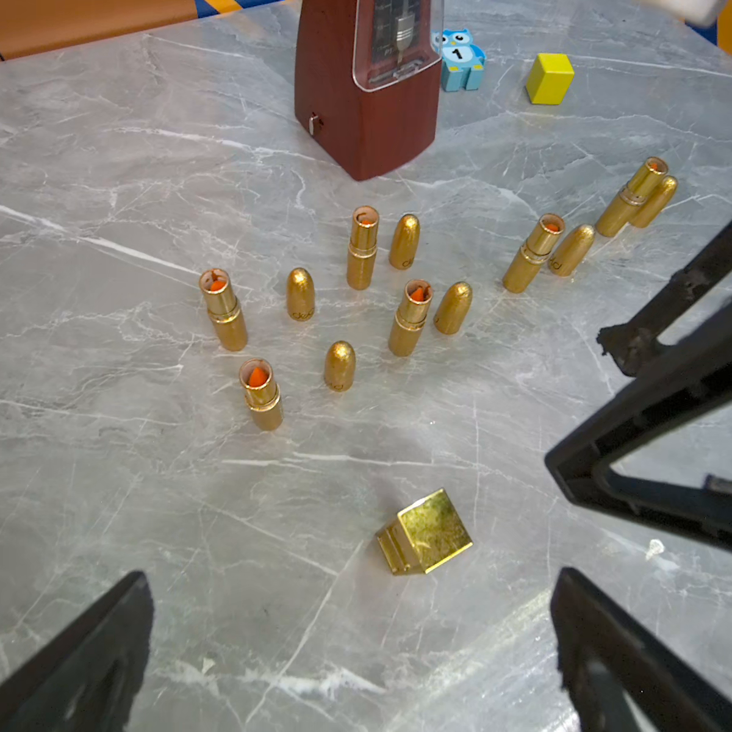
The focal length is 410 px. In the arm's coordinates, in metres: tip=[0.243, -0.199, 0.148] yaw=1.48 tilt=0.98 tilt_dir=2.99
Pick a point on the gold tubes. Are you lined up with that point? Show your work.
Gold tubes: pixel (406, 318)
Where the gripper would land, going straight down: (333, 595)
Offset right in the picture ≈ 0.037 m
Offset up in the picture ≈ 0.131 m
Picture right, in the arm's axes = (cos(yaw), sin(yaw)) = (cos(1.48), sin(1.48)) = (0.091, 0.996)
Picture up, in the arm's axes = (-sin(yaw), cos(yaw)) = (-0.996, 0.091)
Move = offset right · picture right + offset up · picture up = 0.037 · (0.091, 0.996) + 0.131 · (-0.996, 0.091) = (-0.127, 0.049) m
New position = tip + move = (0.243, -0.199) + (-0.127, 0.049) = (0.116, -0.150) m
Length of the move = √((-0.127)² + 0.049²) = 0.136 m
Lined up (within 0.02 m)? 0.136 ≥ 0.02, so no
